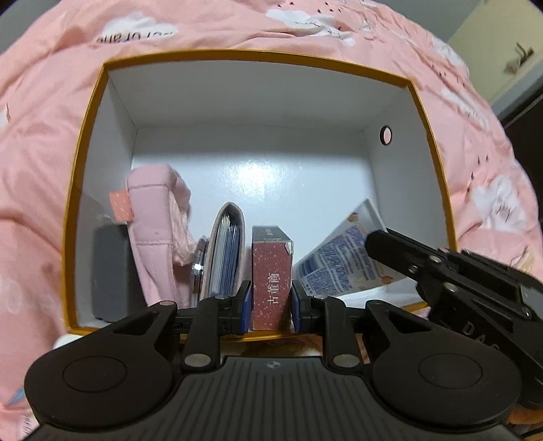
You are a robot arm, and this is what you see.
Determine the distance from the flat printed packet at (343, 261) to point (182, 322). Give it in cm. About 12.7 centimetres.
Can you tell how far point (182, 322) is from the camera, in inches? It's about 3.5 inches away.
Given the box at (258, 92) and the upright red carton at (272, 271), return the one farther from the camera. The box is the farther one.
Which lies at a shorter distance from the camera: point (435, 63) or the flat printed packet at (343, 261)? It looks like the flat printed packet at (343, 261) is nearer.
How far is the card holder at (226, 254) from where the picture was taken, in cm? Around 16.1 centimetres.
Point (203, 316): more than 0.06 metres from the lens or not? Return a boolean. true
